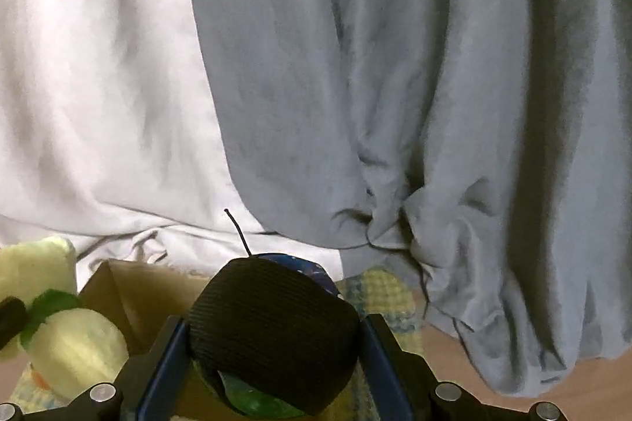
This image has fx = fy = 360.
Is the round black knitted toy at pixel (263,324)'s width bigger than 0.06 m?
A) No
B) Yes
A
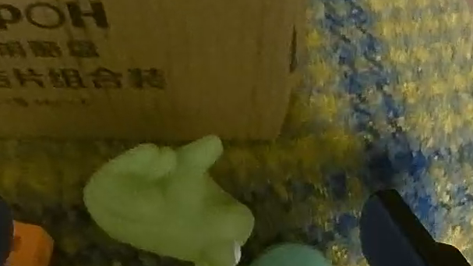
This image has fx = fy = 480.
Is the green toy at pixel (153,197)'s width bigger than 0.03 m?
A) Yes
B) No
A
